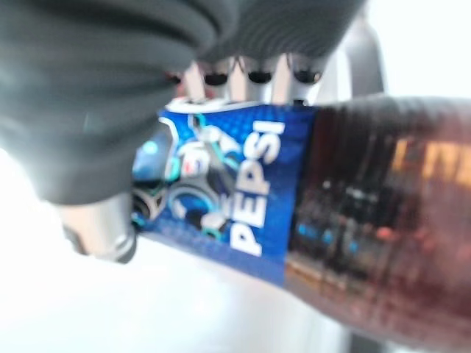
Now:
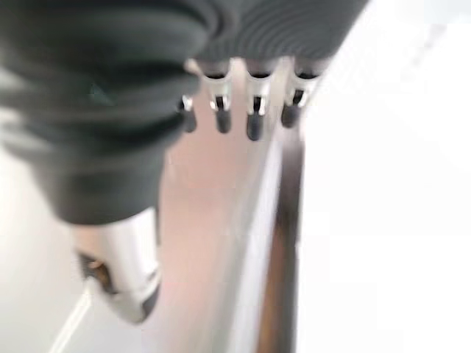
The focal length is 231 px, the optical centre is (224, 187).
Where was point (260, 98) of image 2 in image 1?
moved
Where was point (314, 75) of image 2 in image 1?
on the gripper
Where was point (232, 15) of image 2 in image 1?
on the gripper
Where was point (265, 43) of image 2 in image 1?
on the gripper
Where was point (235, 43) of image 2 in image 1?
on the gripper
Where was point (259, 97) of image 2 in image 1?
moved
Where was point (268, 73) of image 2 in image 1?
on the gripper
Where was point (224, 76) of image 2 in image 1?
on the gripper
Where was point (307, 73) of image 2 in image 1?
on the gripper
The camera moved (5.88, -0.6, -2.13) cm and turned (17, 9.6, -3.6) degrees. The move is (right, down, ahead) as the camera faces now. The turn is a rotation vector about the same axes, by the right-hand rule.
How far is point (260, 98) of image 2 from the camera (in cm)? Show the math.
Same point in image 1: it moved, so can't triangulate
Depth by eye ≈ 16.3 cm
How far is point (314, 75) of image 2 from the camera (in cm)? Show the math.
Same point in image 1: it moves with the camera, so can't triangulate
Depth by eye ≈ 12.5 cm
